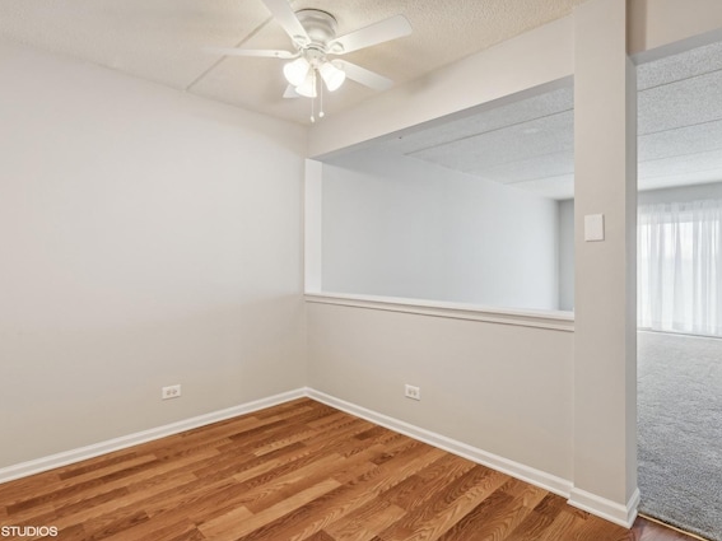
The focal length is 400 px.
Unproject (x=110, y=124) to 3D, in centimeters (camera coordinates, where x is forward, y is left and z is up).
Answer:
(260, 163, 95)

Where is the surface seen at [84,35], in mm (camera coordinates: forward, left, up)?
(2210, 1525, 1300)

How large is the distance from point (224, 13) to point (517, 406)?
2625 mm

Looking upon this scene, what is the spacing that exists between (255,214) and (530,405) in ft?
8.01

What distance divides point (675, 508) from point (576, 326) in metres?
0.99

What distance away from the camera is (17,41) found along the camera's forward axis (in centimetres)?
225

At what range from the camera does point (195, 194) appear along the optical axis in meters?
2.98

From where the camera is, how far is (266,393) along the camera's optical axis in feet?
11.2

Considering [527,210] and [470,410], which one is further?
[527,210]

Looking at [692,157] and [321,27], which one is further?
[692,157]

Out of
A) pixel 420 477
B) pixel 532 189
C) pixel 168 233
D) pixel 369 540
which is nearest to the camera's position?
pixel 369 540

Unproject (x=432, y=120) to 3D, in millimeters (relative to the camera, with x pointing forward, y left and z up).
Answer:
(2661, -473, 996)

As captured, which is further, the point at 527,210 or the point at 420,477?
the point at 527,210

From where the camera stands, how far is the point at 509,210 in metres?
6.56

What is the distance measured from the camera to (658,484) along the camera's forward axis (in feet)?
7.10

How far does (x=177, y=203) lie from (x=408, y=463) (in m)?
2.36

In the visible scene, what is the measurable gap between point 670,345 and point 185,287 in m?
6.49

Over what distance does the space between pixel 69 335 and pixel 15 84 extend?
4.85 feet

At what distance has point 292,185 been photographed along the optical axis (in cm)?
355

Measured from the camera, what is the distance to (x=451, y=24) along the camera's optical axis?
2.11 m

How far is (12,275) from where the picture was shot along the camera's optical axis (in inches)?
89.3

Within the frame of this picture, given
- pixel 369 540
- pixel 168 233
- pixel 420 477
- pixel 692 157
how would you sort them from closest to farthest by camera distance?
pixel 369 540, pixel 420 477, pixel 168 233, pixel 692 157

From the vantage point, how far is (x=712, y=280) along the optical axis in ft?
21.0
